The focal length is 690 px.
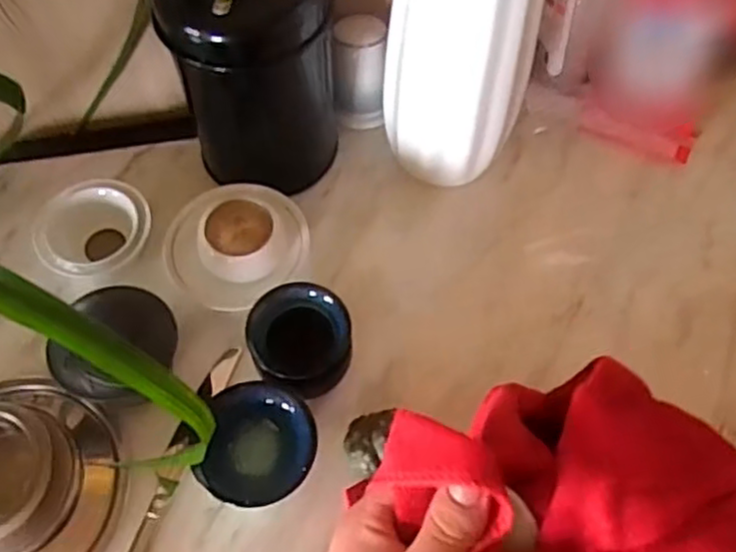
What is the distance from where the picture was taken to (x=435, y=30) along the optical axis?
1.278 feet

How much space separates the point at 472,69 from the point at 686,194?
8.42 inches

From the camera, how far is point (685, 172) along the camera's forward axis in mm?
517

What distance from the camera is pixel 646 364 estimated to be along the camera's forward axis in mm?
439

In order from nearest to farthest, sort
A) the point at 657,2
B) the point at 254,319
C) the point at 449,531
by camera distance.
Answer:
the point at 449,531 < the point at 254,319 < the point at 657,2

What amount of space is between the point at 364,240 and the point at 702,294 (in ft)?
0.765

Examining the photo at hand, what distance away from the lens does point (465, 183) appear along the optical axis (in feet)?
1.618

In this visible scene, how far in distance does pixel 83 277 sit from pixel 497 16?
308mm

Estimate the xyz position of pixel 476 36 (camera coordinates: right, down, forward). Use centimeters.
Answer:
(6.0, -13.1, 37.8)

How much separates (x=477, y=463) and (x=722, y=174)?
379mm

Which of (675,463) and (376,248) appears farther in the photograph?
(376,248)

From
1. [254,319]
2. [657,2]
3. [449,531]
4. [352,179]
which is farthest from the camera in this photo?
[352,179]

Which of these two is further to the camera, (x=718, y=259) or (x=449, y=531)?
(x=718, y=259)

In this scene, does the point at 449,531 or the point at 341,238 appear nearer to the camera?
the point at 449,531

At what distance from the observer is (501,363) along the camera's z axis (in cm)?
45.0

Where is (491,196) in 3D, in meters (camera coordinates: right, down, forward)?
(0.090, -0.058, 0.502)

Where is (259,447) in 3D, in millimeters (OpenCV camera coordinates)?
(-61, 97, 390)

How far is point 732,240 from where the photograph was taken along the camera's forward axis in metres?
0.492

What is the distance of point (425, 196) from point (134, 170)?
0.220 meters

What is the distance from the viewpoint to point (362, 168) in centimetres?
52.0

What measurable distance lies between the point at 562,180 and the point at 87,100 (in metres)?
0.351

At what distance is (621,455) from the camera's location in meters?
0.257

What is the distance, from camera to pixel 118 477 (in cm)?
41.2
